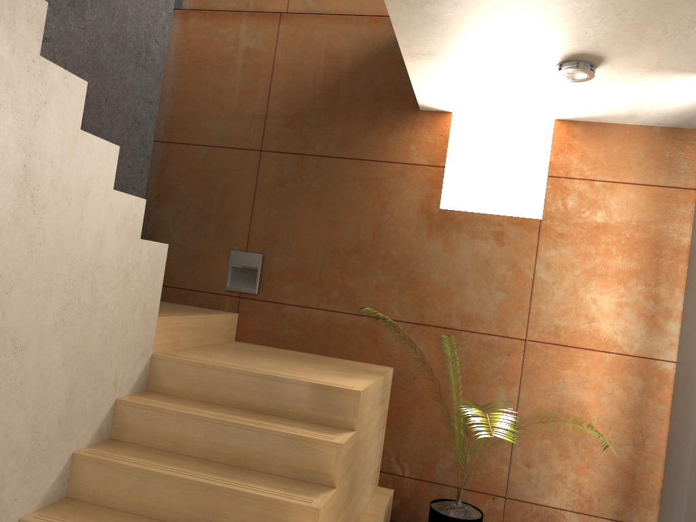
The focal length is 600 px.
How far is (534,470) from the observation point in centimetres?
346

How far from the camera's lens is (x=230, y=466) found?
253 centimetres

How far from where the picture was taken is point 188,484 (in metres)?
2.32

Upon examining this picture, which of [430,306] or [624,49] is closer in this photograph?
[624,49]

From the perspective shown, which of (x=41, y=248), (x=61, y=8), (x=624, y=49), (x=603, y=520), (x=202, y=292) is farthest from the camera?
(x=202, y=292)

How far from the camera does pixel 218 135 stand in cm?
404

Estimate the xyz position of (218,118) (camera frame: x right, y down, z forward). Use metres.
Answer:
(-0.87, -0.96, 4.04)

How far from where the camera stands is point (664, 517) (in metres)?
3.20

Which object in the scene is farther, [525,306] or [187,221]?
[187,221]

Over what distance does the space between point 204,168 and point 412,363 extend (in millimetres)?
1879

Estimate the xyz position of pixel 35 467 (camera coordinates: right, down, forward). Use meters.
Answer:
(-1.16, 0.76, 2.23)

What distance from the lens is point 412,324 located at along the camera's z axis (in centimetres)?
367

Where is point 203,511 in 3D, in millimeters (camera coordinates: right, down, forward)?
(-551, 956, 2300)

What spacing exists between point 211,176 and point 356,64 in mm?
1198

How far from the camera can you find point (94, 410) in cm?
254

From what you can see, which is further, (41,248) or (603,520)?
(603,520)

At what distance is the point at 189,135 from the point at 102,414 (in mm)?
2118

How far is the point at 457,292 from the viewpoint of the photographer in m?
3.62

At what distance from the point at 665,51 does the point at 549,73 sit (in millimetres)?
526

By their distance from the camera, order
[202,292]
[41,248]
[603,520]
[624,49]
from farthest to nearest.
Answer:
[202,292] → [603,520] → [624,49] → [41,248]

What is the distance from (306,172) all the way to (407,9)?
160 cm

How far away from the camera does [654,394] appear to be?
11.0ft

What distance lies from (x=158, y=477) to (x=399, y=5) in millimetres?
2096
